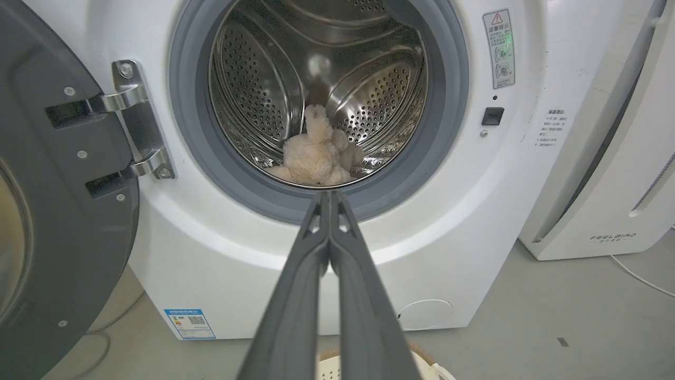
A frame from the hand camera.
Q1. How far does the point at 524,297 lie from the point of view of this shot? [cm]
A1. 64.7 cm.

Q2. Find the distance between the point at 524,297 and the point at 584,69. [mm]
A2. 600 mm.

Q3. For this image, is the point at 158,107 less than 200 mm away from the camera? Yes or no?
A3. No.

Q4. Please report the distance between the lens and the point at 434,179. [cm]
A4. 36.5 cm.

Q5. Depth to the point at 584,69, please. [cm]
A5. 27.1 cm.

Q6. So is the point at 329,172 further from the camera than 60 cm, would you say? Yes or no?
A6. No.

